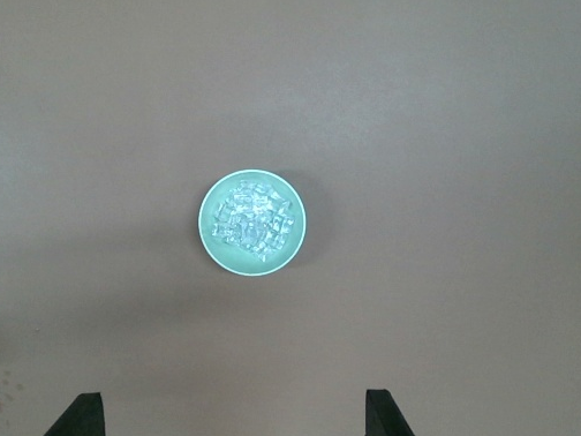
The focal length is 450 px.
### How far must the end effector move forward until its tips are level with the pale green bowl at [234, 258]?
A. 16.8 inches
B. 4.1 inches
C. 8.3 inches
A. 16.8 inches

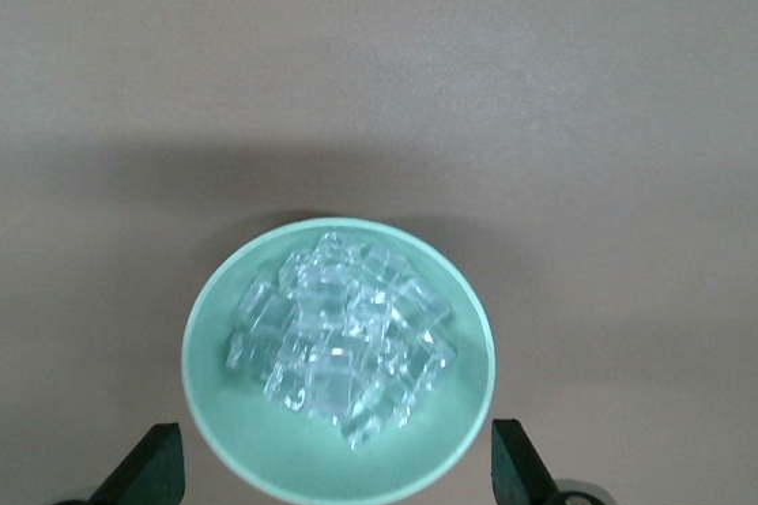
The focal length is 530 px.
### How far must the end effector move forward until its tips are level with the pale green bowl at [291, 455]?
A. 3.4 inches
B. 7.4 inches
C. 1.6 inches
A. 3.4 inches

